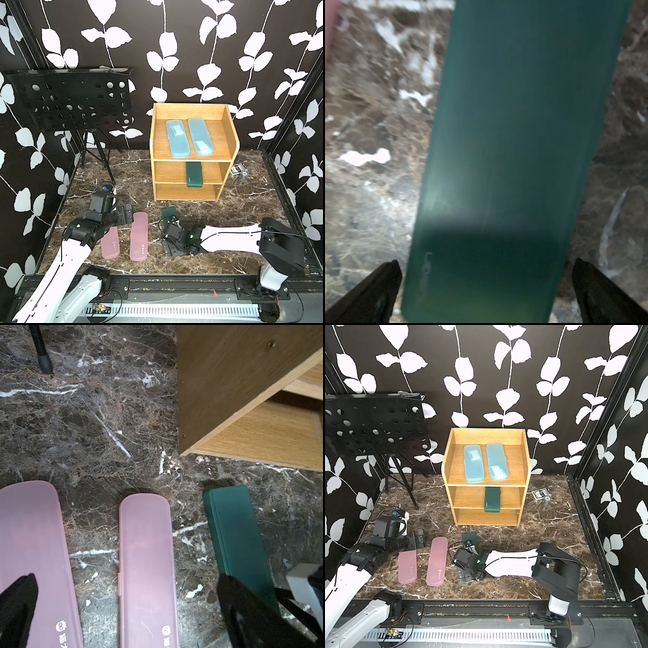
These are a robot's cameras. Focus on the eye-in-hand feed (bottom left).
Looking at this photo, what's the depth of the spot at pixel (280, 456)? In meters, please. 0.369 meters.
Looking at this photo, what's the depth of the outer pink case located at (30, 537)? In meters, please. 0.193 meters.
Looking at this photo, what's the depth of the spot at pixel (299, 360)? In meters, please. 0.149 meters.
Looking at this photo, what's the depth of the spot at pixel (111, 606)? In meters, please. 0.230 meters.
Looking at this photo, what's the depth of the spot at pixel (197, 507)? In meters, please. 0.307 meters.
Looking at this photo, what's the depth of the spot at pixel (170, 504)? In meters, please. 0.290 meters.
